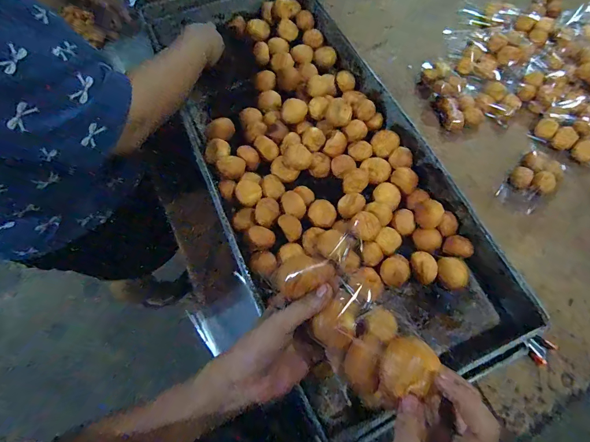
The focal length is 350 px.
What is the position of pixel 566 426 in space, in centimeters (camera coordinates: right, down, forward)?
(46.7, 35.2, 61.1)

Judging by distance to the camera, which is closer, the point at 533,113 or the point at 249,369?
the point at 249,369

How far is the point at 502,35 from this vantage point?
90.9 centimetres

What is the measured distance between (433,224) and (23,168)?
623 mm

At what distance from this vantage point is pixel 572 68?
32.99 inches

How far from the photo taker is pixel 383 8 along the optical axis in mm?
1043

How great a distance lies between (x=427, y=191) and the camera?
597 mm

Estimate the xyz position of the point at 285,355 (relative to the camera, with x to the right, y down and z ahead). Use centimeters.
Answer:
(-1.0, 13.6, 36.2)

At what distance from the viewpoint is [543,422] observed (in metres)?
0.612

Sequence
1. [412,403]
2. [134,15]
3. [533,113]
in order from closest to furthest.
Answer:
[412,403], [134,15], [533,113]

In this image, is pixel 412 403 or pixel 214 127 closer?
pixel 412 403

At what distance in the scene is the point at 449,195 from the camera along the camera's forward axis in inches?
22.60

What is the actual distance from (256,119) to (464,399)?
55.8 centimetres

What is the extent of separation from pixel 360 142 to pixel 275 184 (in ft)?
0.598

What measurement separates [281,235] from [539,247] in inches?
21.32

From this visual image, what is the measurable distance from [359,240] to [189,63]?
1.388 feet

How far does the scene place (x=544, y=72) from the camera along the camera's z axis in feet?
2.770

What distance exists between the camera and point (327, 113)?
0.626 m

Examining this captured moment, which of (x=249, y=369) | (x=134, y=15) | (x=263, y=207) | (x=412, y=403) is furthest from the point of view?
(x=134, y=15)

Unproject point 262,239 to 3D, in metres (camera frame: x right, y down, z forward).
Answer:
(-0.053, 0.029, 0.558)

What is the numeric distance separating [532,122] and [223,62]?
0.756 m

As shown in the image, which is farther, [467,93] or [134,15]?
[467,93]

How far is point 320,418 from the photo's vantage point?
0.493m
